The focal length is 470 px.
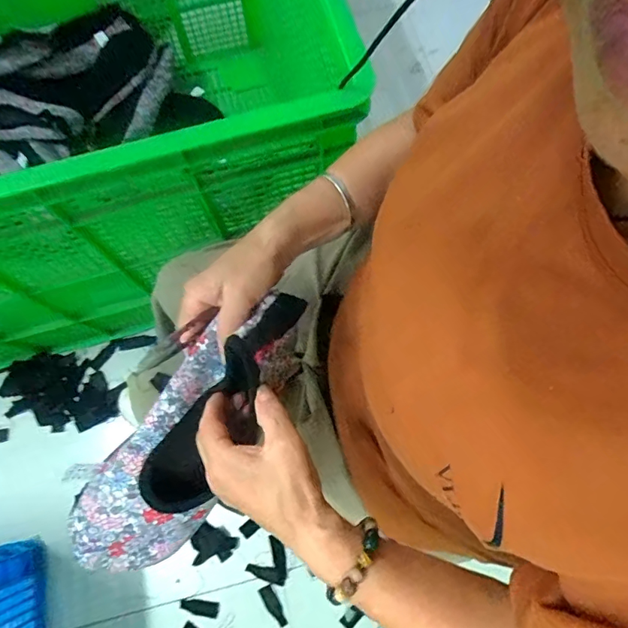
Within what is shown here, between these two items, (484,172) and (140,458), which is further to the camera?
(140,458)

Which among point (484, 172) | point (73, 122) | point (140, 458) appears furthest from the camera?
point (73, 122)

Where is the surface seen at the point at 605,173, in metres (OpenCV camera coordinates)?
(0.113, -0.054, 0.181)

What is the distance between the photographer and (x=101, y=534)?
36.9cm

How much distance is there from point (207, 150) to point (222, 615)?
79.0cm

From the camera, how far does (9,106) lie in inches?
45.15

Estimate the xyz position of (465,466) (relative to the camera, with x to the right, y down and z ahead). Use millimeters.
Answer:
(72, 73, 225)

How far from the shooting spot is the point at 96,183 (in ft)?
1.67

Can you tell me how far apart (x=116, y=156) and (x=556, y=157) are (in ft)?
1.41

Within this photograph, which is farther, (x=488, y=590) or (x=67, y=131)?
(x=67, y=131)

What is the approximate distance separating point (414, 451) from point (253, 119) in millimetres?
392

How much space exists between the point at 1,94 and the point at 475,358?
136.4 cm

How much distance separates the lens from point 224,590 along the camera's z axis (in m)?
0.85

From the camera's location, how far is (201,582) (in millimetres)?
857

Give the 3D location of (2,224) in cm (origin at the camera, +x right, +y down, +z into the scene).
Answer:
(-36.7, -10.5, 55.3)

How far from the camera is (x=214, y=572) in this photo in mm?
859

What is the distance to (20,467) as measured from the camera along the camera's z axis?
0.94 metres

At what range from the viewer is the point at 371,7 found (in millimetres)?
1330

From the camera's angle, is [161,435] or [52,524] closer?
[161,435]

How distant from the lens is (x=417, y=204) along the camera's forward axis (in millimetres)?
293

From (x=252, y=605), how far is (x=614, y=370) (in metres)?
0.86

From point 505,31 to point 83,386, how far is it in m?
0.97

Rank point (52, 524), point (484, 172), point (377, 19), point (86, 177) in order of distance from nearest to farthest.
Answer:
1. point (484, 172)
2. point (86, 177)
3. point (52, 524)
4. point (377, 19)
